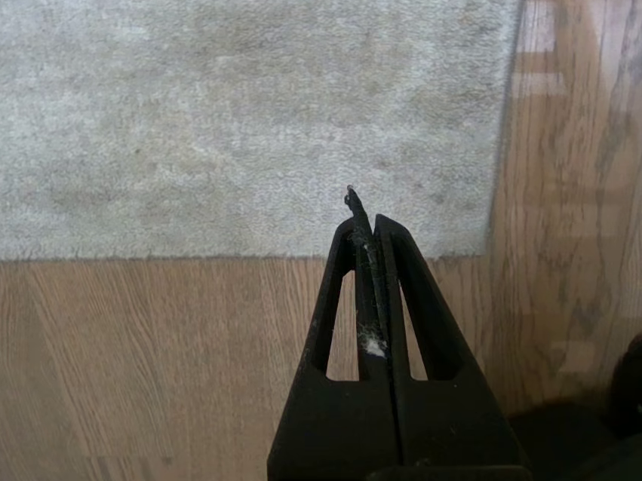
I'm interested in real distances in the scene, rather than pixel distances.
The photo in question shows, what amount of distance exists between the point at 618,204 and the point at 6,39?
59.0cm

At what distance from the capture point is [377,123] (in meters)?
0.446

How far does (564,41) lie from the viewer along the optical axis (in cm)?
42.9

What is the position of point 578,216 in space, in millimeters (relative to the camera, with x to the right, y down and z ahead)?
(257, -24, 485)

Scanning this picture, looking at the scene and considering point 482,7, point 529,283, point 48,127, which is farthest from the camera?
point 529,283

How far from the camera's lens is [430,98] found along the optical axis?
0.434m

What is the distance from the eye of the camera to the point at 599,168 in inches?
18.38

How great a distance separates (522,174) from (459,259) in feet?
0.343

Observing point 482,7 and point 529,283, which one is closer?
point 482,7

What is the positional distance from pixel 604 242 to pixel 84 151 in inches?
20.58

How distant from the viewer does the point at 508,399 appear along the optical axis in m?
0.569

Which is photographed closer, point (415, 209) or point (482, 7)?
point (482, 7)

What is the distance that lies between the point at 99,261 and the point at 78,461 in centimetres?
29.9

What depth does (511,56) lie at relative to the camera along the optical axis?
0.430 meters

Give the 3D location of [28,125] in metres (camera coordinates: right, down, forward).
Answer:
(-0.275, -0.108, 0.466)

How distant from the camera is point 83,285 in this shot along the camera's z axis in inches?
21.02

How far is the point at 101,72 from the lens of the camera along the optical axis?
17.53 inches

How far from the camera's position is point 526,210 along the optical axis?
48.7 centimetres

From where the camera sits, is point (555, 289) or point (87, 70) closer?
point (87, 70)

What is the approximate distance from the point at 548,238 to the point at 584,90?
0.145 meters

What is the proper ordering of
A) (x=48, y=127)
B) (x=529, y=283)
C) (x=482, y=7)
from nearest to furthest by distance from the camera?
(x=482, y=7) → (x=48, y=127) → (x=529, y=283)

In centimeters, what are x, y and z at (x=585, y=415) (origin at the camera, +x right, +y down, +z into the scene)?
(29.4, 19.5, 53.1)

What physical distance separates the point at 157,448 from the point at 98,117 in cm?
40.8
